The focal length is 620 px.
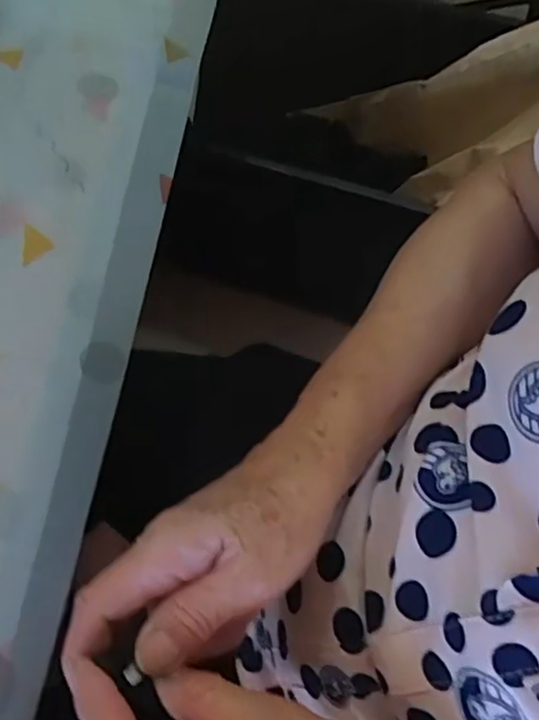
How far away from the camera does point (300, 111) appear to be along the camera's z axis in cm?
116.5

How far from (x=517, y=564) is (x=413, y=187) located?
0.78 meters

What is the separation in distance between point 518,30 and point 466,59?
71mm

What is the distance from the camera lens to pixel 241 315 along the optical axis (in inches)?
42.15

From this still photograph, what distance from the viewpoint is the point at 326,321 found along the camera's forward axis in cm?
106.3

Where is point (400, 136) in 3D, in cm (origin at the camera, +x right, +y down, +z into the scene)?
(20.7, -36.7, 106.1)

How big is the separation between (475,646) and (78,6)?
0.53 metres

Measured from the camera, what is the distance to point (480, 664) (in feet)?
0.77

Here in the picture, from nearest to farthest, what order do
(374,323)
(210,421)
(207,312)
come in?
(374,323)
(210,421)
(207,312)

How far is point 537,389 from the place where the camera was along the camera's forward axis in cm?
24.8

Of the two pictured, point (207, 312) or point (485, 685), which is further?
point (207, 312)

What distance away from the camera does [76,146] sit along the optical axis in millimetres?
440

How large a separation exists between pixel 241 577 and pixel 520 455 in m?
0.12

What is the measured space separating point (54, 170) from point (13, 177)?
31 millimetres

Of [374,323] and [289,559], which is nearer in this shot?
[289,559]

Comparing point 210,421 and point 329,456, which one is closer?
point 329,456

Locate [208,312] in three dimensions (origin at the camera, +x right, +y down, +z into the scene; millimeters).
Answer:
(-111, -82, 1068)

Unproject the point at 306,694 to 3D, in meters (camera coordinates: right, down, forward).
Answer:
(0.016, 0.162, 0.307)

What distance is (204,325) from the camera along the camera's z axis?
106.5 cm

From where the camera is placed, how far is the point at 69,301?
392mm

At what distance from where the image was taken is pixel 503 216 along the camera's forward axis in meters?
0.35

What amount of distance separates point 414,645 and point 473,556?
0.153 ft

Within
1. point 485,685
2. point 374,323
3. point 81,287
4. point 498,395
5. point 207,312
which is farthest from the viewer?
point 207,312
